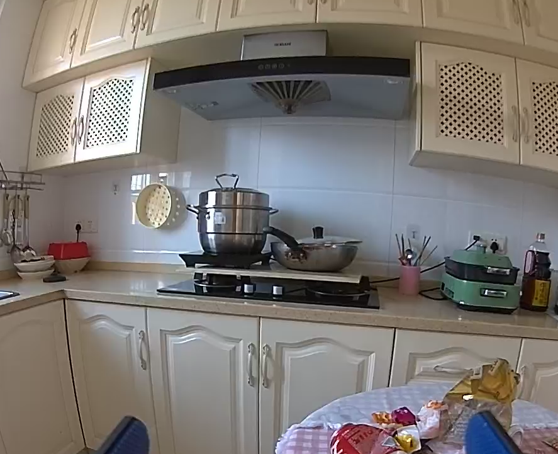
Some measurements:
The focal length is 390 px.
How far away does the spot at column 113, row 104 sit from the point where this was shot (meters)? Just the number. 1.62
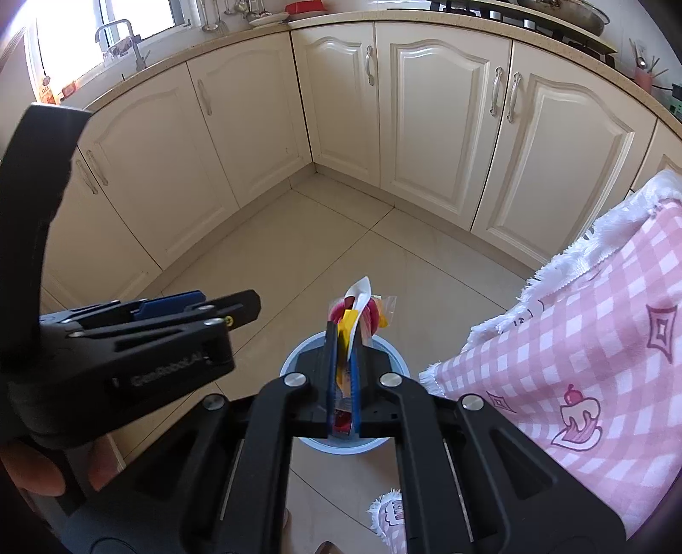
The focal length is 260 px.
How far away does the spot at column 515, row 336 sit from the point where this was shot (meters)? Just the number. 0.16
